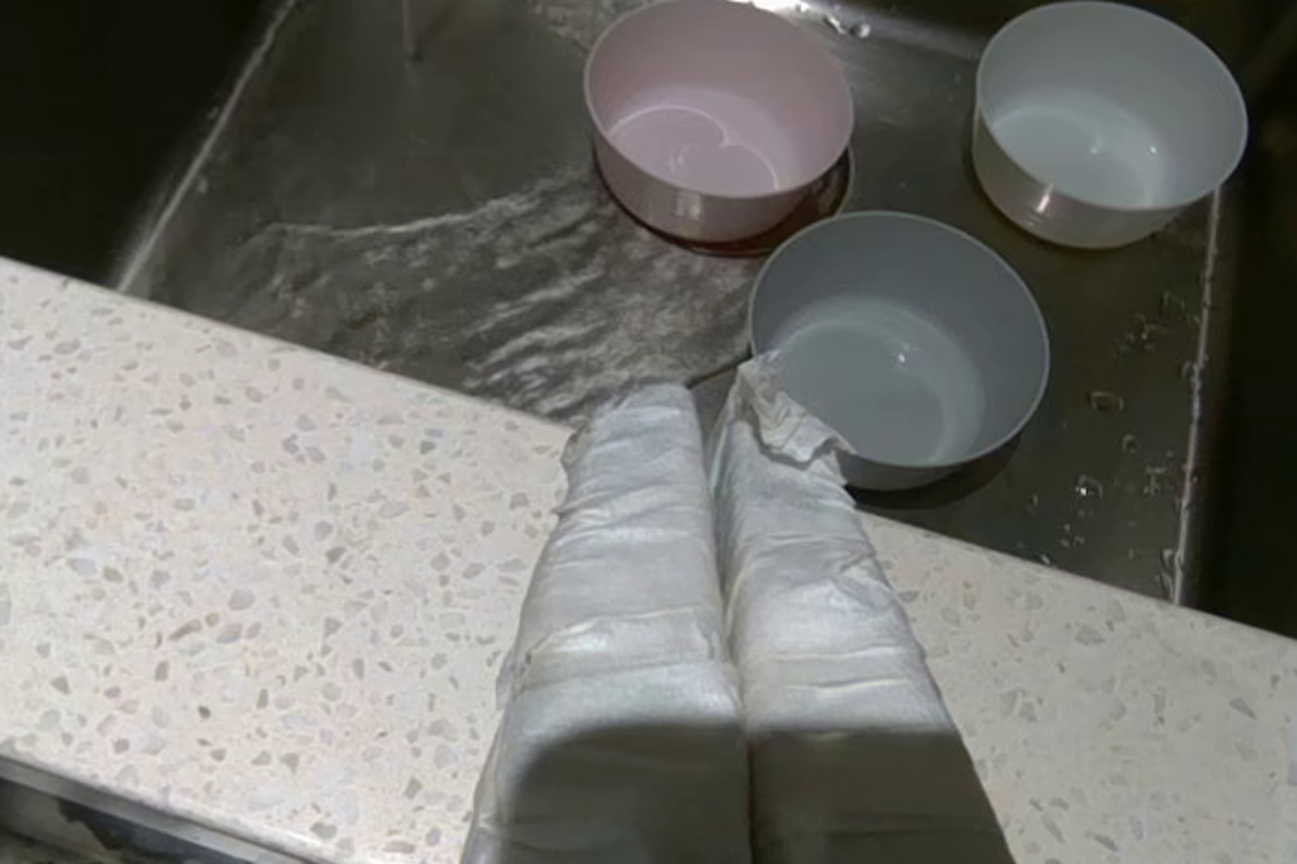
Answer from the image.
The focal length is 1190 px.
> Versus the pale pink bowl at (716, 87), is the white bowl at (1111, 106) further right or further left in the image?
right
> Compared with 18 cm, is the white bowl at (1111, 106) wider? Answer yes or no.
no
